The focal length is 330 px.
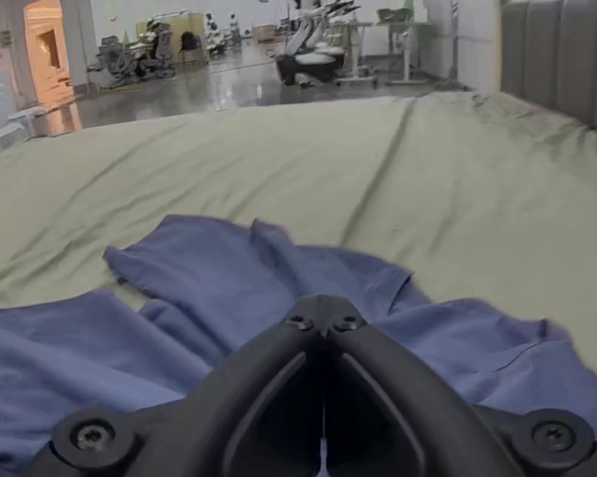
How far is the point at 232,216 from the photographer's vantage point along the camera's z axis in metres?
0.468

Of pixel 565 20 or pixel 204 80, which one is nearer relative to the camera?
pixel 565 20

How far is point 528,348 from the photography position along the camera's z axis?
0.227 m

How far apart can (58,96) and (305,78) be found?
5.689 metres

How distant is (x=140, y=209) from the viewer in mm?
503

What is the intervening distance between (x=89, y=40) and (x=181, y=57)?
2.085 metres

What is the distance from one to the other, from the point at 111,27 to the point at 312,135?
730.6 cm

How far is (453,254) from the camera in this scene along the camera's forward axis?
355 millimetres

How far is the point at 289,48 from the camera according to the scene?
3.613 m

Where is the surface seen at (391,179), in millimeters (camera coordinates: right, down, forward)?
(148, -91, 516)

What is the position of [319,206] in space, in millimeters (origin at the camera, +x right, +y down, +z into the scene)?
(29, -44, 468)

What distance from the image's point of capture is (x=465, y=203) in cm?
43.7

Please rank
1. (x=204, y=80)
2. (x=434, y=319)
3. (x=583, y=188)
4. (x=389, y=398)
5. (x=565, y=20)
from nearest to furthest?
(x=389, y=398)
(x=434, y=319)
(x=583, y=188)
(x=565, y=20)
(x=204, y=80)

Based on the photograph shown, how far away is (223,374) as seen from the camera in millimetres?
79

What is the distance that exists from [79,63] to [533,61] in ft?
24.636

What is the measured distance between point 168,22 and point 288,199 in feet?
24.843

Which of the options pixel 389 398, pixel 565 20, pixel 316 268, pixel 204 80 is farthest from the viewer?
pixel 204 80

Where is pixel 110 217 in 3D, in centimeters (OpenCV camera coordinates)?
(-30.2, -2.1, 48.7)

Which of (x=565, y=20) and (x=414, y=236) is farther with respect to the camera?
(x=565, y=20)

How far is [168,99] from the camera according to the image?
13.468ft

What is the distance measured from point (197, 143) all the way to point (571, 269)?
0.774 m

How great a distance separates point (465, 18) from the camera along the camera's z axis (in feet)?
8.039

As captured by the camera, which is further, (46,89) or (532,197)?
(46,89)
